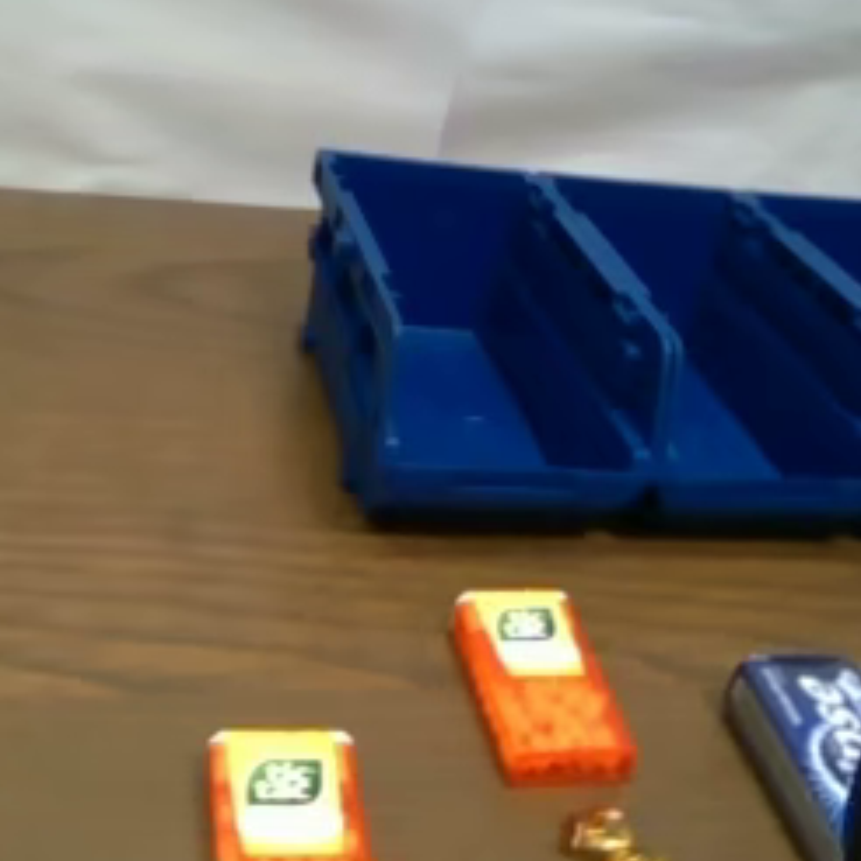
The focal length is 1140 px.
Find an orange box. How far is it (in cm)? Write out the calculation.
Location: (530, 663)
Edge pixels: (506, 593), (577, 783)
Size in pixels = sqrt((577 - 506)^2 + (783 - 593)^2) = 203 px
True size: about 6.3 cm
Distance from the camera = focal length * true size / size in pixels = 1140 * 6.3 / 203 = 35.4 cm
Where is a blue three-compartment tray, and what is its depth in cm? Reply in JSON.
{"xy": [617, 351], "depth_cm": 40.4}
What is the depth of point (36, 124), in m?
0.593
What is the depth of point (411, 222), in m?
0.500
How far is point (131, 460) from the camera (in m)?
0.420
